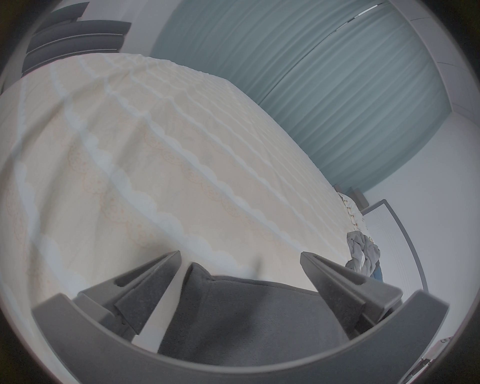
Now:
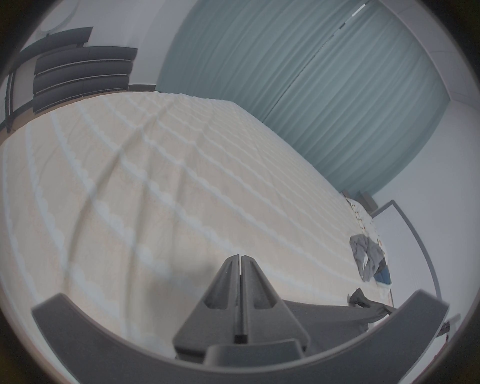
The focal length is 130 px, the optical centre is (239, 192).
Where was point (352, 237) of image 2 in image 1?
[348, 233]
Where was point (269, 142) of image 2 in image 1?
[265, 122]
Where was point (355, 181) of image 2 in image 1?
[348, 176]
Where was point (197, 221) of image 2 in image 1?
[149, 202]
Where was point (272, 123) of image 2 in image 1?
[268, 108]
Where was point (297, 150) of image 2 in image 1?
[292, 139]
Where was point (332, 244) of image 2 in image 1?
[334, 241]
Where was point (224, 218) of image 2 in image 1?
[199, 200]
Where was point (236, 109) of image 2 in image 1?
[231, 86]
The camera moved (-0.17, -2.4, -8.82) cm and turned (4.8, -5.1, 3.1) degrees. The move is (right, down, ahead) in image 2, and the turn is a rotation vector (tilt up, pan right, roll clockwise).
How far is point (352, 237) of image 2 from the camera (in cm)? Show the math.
Match in image 1: (348, 233)
Lens distortion: too large to triangulate
Depth by eye ≈ 51.0 cm
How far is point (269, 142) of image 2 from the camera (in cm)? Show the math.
Match in image 1: (265, 122)
Lens distortion: too large to triangulate
Depth by eye ≈ 68.6 cm
